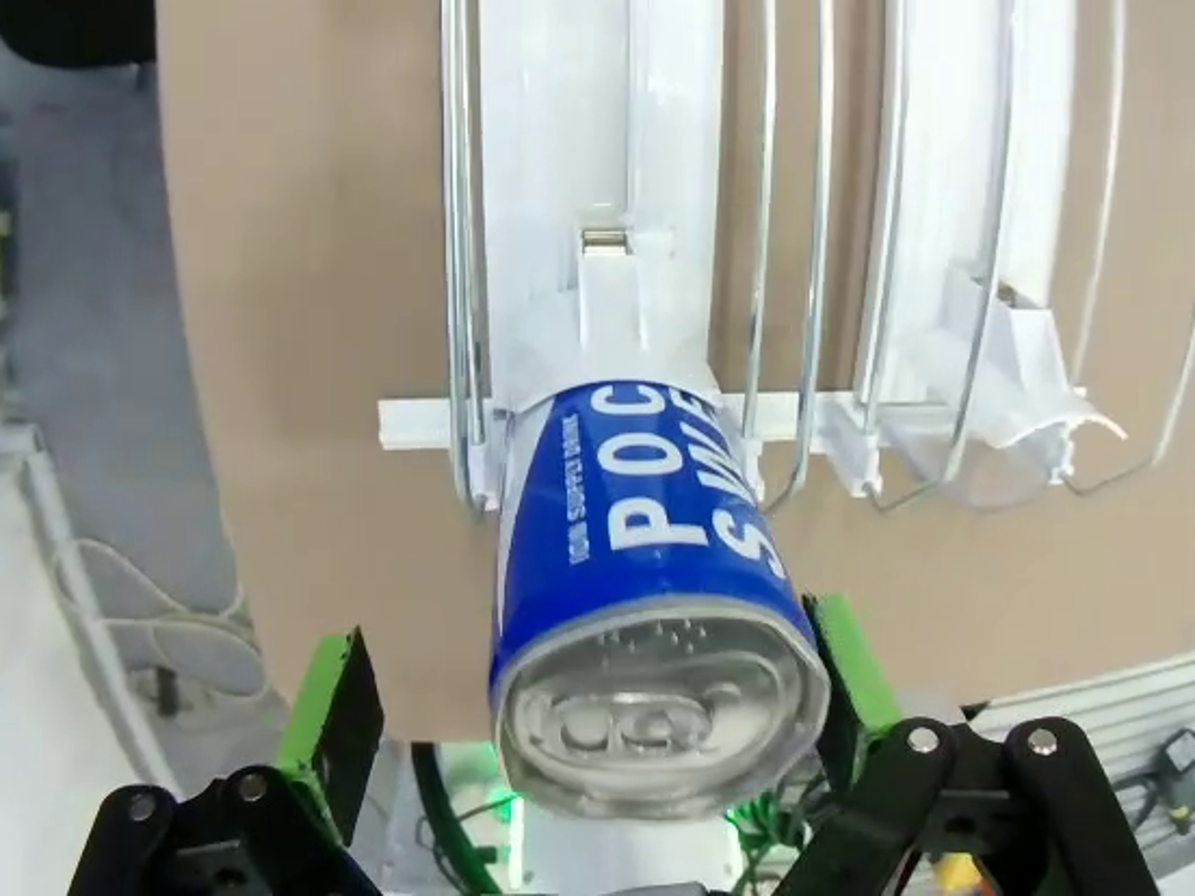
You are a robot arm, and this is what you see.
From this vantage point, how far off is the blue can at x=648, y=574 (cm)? approximately 10.6 cm
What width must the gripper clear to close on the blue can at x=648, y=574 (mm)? approximately 45 mm
